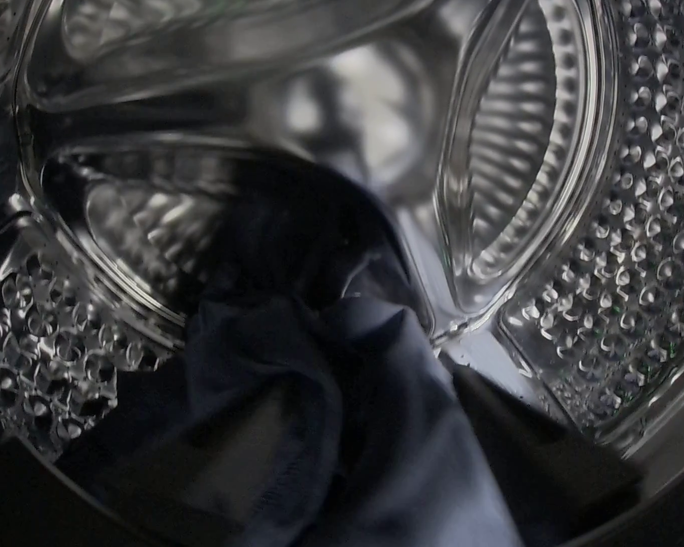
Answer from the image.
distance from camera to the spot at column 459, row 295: 245 mm
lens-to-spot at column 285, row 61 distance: 103 mm
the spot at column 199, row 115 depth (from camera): 120 mm
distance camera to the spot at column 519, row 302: 258 mm
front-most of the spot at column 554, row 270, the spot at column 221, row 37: the spot at column 221, row 37
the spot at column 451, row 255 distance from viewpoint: 211 mm
